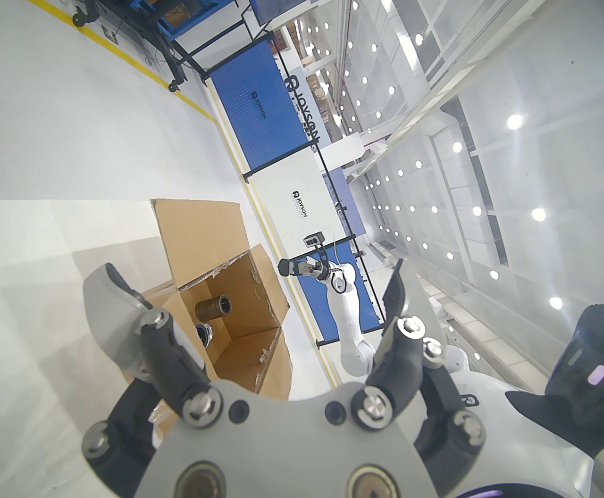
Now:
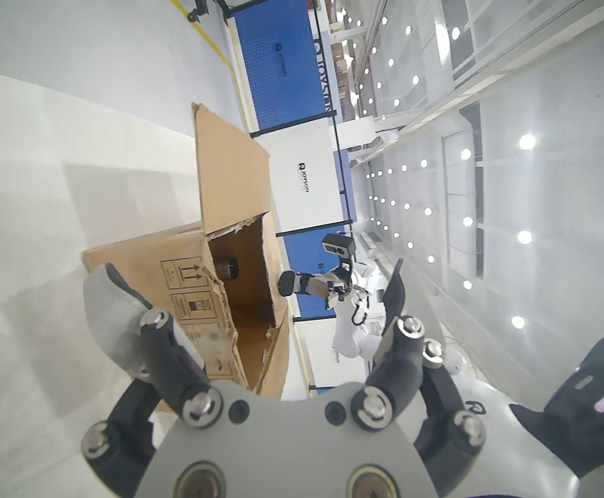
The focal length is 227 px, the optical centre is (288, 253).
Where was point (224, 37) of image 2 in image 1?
[205, 96]
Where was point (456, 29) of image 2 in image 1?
[418, 36]
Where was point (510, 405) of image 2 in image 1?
[507, 393]
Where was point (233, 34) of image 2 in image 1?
[213, 92]
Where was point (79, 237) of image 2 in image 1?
hidden
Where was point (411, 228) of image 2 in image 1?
[421, 228]
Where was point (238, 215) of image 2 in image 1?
[210, 265]
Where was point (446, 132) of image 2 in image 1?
[433, 130]
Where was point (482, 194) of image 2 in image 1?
[484, 181]
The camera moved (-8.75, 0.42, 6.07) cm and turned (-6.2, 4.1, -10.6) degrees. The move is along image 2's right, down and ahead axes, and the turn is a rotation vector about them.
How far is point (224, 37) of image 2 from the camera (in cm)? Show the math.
Match in image 1: (205, 96)
Lens distortion: too large to triangulate
Depth by eye ≈ 259.6 cm
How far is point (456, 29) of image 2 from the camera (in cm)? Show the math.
Match in image 1: (418, 36)
Lens distortion: too large to triangulate
Depth by eye ≈ 373.2 cm
